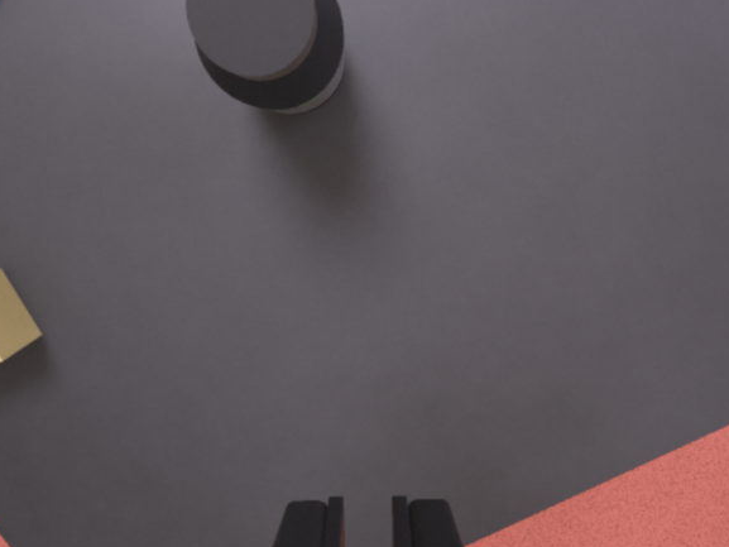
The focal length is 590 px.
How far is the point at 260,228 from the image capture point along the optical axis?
0.848ft

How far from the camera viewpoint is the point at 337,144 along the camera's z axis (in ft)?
0.82

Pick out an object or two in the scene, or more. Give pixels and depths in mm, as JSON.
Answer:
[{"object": "bottle", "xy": [268, 34], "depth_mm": 140}]

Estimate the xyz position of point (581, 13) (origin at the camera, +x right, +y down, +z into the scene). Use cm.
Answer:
(8.9, -10.7, 24.0)

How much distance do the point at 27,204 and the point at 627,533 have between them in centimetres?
150.7

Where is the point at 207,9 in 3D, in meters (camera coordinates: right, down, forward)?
(-0.037, -0.062, 0.138)

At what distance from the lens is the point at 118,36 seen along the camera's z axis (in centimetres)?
23.8

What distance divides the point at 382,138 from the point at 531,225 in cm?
7.6

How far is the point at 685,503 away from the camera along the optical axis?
1371 mm

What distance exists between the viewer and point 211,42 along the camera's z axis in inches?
5.51

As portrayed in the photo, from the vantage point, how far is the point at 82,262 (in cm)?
26.0

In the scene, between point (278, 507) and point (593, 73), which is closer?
point (593, 73)

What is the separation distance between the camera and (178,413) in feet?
0.91

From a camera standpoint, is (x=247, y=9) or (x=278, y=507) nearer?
(x=247, y=9)

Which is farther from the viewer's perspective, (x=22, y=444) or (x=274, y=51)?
(x=22, y=444)

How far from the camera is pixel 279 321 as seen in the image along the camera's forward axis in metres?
0.27

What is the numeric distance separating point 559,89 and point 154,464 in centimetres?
25.1

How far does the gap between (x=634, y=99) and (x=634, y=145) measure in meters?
0.02
